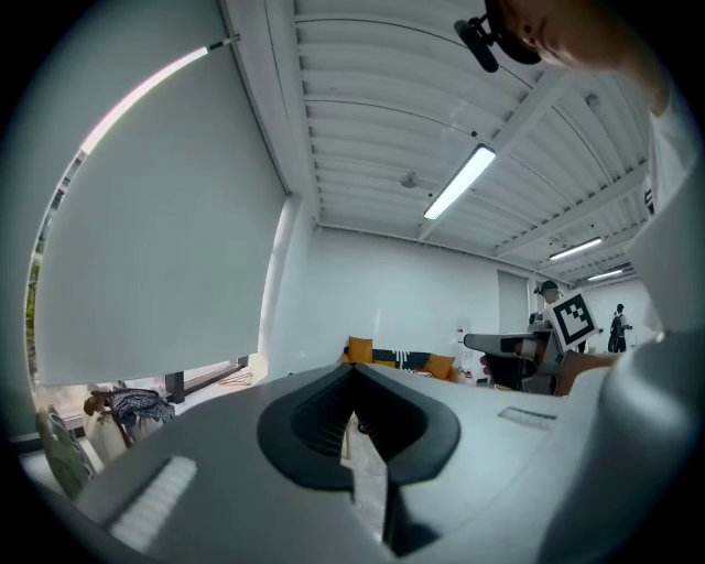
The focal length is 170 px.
Prompt: Pick the farther one: the point at (384,191) or the point at (418,342). Answer in a sentence.
Response: Comparing how far the point at (384,191) and the point at (418,342) are from the camera, the farther is the point at (418,342).

Prompt: Where along the depth axis is the point at (477,263), counting from the camera? Answer in a sentence.
Response: The range from the camera to the point at (477,263) is 3.20 m.

Prompt: Where along the depth axis is the point at (337,351), counting from the camera? Answer in a sentence.
Response: Relative to the camera, the point at (337,351) sits at a depth of 2.61 m.

Prompt: I'm trying to figure out if the point at (381,226) or the point at (414,191) is closer to the camera. Which? Answer in a sentence.
Response: Between the point at (381,226) and the point at (414,191), the one that comes first in depth is the point at (414,191).

Prompt: Please compute the straight-line distance between the point at (418,342) and the point at (384,191). Answer in a sentence.
Response: In the real scene, the point at (418,342) and the point at (384,191) are separated by 2.55 m, point to point.

Prompt: the depth at the point at (388,161)? Answer in a sentence.
Response: The range from the camera to the point at (388,161) is 1.70 m.

Prompt: Estimate the true distance between the point at (477,263) and the point at (381,226). Answer in a sentence.
Response: The straight-line distance between the point at (477,263) and the point at (381,226) is 2.36 m.

